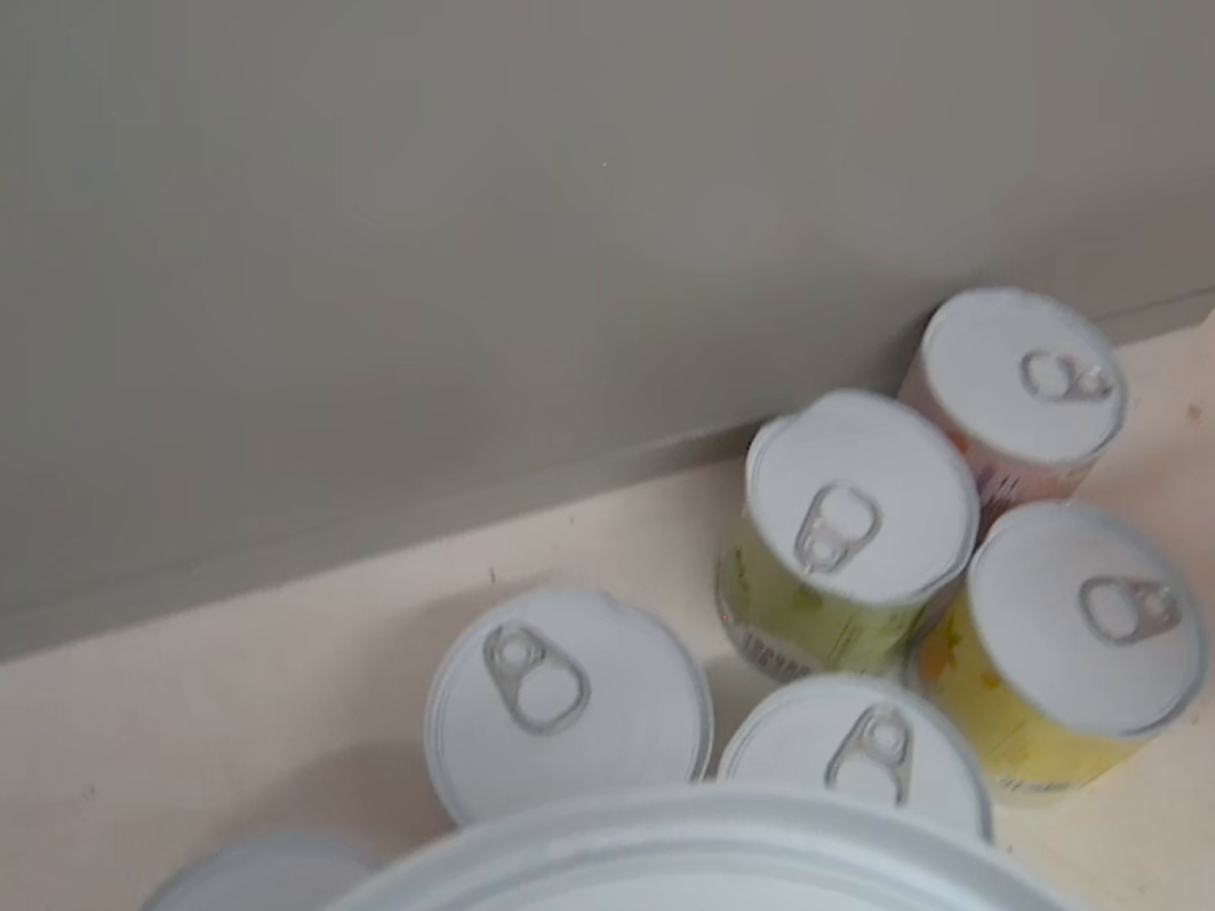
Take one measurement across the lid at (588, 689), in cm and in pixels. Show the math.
True size ≈ 7.3 cm
Opposite edges: (426, 721), (700, 668)
Size in the image = √((700 - 426)² + (721 - 668)²) = 279 px
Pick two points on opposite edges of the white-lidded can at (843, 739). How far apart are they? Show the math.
True size ≈ 6.4 cm
Opposite edges: (748, 718), (981, 771)
Size in the image = √((981 - 748)² + (771 - 718)²) = 239 px
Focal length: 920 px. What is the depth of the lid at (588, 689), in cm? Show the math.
Distance from the camera = focal length · true size / size in the image = 920 · 7.3 / 279 = 24.1 cm
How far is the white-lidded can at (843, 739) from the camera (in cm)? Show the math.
Distance from the camera = focal length · true size / size in the image = 920 · 6.4 / 239 = 24.6 cm
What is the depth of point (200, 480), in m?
0.264
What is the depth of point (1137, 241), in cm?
36.3
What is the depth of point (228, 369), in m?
0.238
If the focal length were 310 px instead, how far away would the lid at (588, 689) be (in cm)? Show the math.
Distance from the camera = focal length · true size / size in the image = 310 · 7.3 / 279 = 8.1 cm
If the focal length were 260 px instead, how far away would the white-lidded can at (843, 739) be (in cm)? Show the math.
Distance from the camera = focal length · true size / size in the image = 260 · 6.4 / 239 = 7.0 cm
